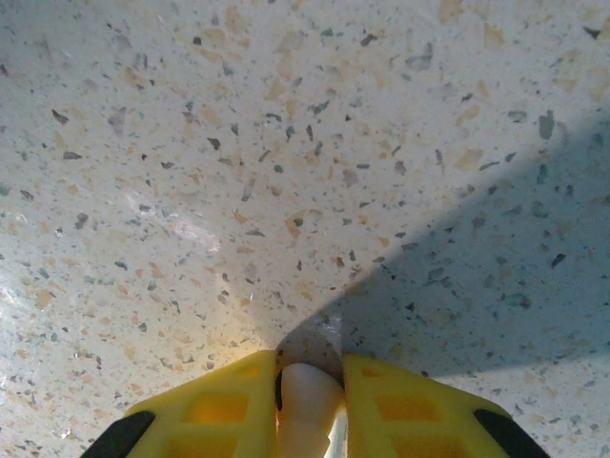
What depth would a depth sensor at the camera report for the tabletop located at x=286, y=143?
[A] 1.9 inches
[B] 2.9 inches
[B]
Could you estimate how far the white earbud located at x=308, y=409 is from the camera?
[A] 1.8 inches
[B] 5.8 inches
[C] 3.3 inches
[C]
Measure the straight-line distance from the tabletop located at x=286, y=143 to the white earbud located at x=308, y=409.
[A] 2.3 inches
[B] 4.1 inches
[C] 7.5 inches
[A]
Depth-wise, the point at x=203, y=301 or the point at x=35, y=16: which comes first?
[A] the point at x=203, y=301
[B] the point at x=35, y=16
[B]
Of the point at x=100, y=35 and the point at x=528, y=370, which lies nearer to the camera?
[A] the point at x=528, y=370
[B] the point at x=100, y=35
[B]
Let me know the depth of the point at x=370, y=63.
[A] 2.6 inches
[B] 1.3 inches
[A]
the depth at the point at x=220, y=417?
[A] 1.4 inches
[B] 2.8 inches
[B]
